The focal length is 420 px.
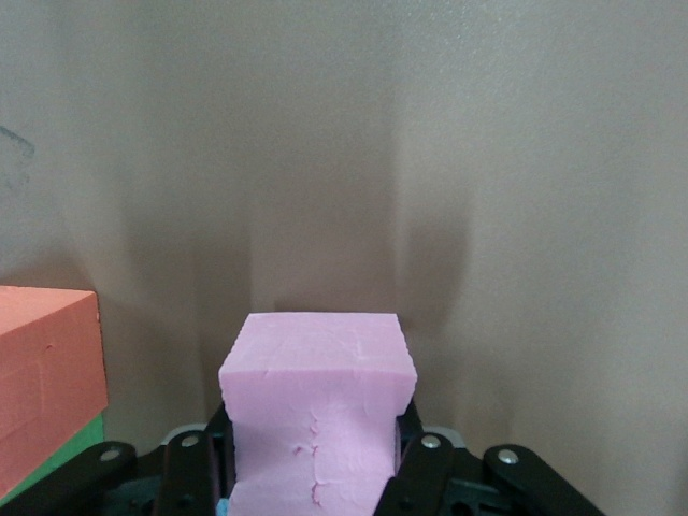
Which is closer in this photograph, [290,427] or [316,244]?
[290,427]

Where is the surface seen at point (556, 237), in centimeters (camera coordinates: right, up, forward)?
(8.5, 1.0, 16.8)

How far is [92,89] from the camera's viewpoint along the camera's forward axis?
16.9 centimetres

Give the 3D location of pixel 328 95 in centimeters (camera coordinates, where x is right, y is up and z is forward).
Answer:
(-0.7, 6.6, 16.3)

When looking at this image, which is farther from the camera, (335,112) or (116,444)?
(335,112)

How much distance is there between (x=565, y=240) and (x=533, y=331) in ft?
0.134

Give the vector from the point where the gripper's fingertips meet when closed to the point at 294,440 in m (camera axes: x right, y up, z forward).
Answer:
(-0.006, 0.009, -0.039)

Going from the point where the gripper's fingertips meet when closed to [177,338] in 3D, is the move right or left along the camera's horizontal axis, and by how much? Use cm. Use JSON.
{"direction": "left", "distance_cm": 6.8}

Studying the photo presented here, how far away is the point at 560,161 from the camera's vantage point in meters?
0.161

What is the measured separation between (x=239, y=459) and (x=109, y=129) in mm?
141

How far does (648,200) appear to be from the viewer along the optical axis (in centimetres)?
16.2

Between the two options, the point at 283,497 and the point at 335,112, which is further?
the point at 335,112

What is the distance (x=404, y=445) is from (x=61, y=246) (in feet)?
0.560

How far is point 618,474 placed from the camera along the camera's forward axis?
19.0 cm

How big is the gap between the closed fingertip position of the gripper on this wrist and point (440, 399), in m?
0.058

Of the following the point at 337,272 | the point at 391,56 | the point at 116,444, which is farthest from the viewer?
the point at 337,272

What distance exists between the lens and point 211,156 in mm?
172

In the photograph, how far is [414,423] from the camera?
0.424ft

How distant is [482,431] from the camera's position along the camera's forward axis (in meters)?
0.190

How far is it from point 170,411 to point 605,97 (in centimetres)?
23.2

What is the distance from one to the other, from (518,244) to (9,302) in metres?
0.213

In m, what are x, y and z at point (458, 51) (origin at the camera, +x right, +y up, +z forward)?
(0.042, 0.079, 0.155)

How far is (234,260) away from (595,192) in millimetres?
150

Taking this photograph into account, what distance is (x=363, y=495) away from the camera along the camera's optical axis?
0.130m

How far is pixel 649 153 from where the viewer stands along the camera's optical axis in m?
0.158

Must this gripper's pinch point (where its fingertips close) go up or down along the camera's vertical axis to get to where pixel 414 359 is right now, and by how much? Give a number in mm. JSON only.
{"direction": "up", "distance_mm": 19}

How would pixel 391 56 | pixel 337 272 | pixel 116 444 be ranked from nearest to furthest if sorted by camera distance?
pixel 116 444, pixel 391 56, pixel 337 272
